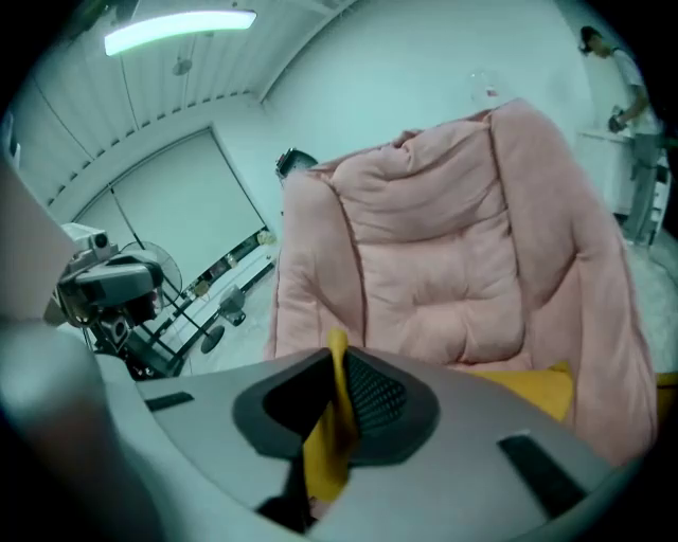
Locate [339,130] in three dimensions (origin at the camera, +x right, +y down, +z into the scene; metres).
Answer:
(0.004, -1.851, 1.750)

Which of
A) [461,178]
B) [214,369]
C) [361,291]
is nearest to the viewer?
[461,178]

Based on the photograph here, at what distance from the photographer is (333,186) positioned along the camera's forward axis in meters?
0.359

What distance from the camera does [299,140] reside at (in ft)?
7.074

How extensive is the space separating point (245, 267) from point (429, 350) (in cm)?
240.7

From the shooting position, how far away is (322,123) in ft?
5.827

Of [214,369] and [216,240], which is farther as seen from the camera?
[216,240]

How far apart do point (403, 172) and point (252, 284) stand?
2.455 metres

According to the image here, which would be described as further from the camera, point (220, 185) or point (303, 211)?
point (220, 185)

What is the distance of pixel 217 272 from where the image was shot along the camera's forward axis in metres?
2.055

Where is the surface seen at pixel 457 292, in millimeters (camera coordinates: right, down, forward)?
(246, 52, 286)

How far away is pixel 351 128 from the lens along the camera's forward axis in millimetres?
1656

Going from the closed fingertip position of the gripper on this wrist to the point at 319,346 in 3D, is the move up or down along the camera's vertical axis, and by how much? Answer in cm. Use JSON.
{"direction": "down", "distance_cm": 9.1}

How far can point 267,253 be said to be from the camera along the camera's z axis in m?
2.295

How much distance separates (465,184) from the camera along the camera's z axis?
9.24 inches

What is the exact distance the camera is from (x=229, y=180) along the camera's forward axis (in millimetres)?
1969

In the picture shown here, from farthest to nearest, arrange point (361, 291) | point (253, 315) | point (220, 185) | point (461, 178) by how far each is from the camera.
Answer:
point (220, 185), point (253, 315), point (361, 291), point (461, 178)

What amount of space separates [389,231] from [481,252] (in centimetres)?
19.3

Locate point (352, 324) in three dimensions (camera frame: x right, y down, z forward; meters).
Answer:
(0.029, 0.128, 0.346)

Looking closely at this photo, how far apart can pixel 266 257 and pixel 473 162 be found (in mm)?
2524

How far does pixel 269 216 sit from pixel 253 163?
884 mm

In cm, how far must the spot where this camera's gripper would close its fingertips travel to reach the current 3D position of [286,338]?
20.5

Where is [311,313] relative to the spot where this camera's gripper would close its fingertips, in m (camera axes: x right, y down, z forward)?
(-0.046, 0.036, 0.191)

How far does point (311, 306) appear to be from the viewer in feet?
0.997

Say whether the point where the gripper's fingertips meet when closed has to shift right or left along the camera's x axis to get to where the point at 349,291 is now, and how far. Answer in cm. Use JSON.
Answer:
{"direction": "right", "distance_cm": 2.9}

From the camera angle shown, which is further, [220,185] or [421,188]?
[220,185]

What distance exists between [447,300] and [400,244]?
160 mm
